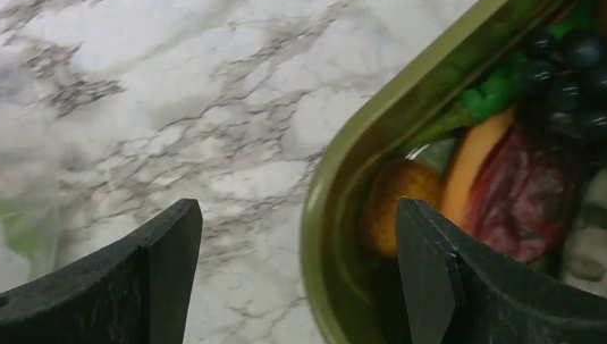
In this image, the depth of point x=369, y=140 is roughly 224 mm.
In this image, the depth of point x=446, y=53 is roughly 198 mm.
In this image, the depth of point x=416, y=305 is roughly 123 mm.
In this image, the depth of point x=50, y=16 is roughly 417 mm.
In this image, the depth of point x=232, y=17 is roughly 392 mm.
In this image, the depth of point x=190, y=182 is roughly 390 mm.
